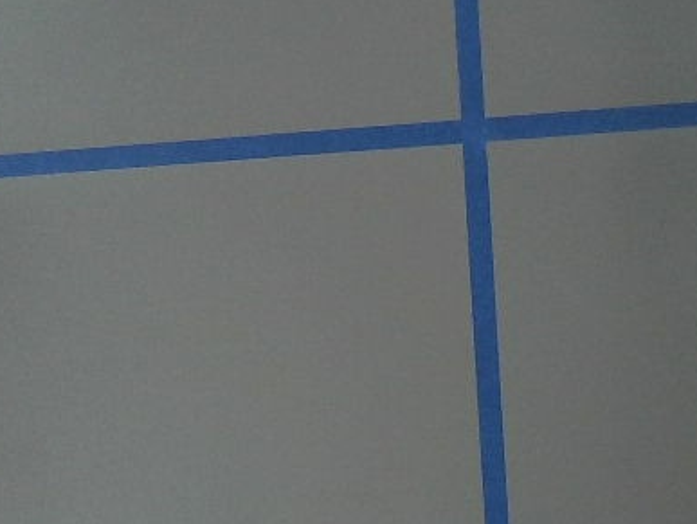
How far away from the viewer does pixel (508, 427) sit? Around 34.9 cm.
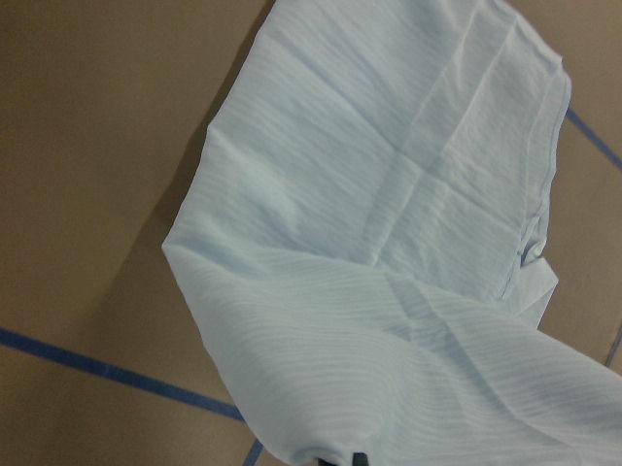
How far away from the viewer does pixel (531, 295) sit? Around 47.5 cm.
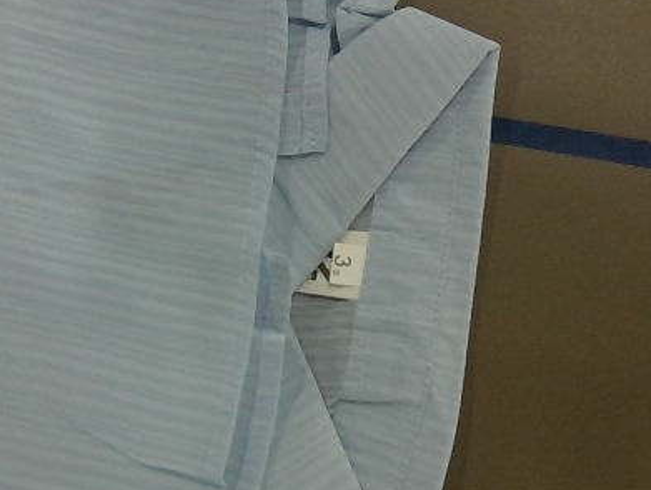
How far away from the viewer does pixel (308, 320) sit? Around 28.4 cm.
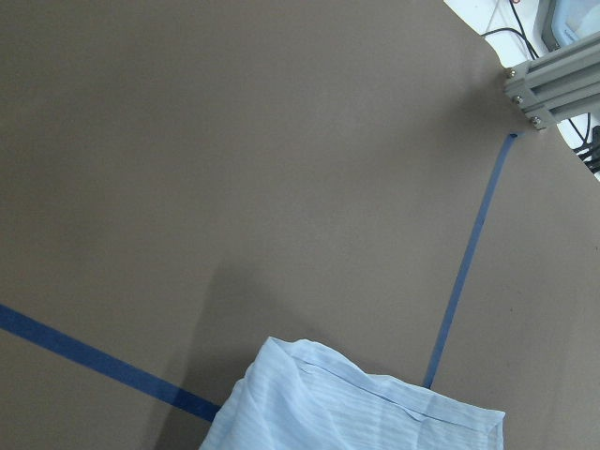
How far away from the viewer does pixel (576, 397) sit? Around 44.1 cm.
